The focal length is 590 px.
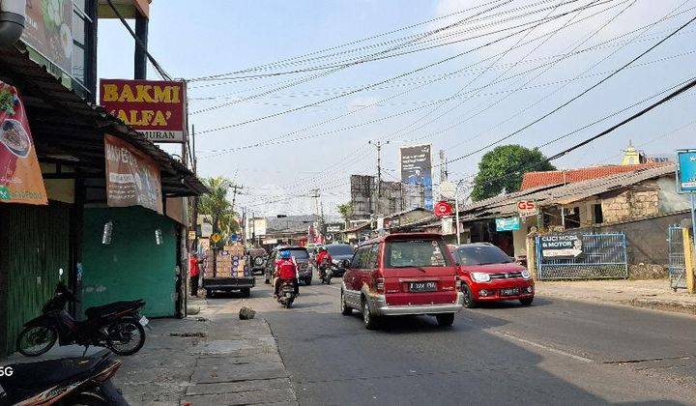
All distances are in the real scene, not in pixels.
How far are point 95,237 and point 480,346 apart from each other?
974 cm

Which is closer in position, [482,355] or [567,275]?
[482,355]

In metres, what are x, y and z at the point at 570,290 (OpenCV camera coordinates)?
(7.39, 2.90, 19.53)

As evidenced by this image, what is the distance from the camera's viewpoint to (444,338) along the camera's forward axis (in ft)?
35.2

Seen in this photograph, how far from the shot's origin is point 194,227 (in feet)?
107

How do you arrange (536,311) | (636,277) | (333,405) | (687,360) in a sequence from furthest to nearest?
(636,277)
(536,311)
(687,360)
(333,405)

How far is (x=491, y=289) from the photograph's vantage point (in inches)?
593

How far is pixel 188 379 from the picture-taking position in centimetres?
804

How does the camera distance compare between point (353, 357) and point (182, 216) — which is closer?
point (353, 357)

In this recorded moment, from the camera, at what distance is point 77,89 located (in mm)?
13594

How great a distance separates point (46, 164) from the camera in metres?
10.3

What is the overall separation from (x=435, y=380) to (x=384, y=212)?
63.6m

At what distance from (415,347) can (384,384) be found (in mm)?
2793

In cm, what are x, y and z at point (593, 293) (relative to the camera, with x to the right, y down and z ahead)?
(759, 280, 1823)

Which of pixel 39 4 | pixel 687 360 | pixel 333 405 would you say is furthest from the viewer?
pixel 39 4

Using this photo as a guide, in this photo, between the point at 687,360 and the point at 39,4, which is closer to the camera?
the point at 687,360

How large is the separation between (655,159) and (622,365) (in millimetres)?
70675

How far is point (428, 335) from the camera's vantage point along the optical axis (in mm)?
11203

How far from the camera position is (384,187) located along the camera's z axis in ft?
233

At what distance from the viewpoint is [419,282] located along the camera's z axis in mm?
11695

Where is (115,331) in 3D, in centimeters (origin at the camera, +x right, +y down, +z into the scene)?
(-396, 218, 1002)

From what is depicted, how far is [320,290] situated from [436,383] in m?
19.2

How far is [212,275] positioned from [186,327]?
11369 mm
